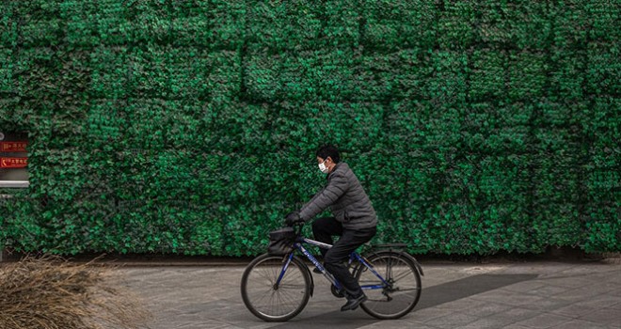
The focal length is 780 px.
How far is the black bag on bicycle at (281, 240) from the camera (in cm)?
701.6
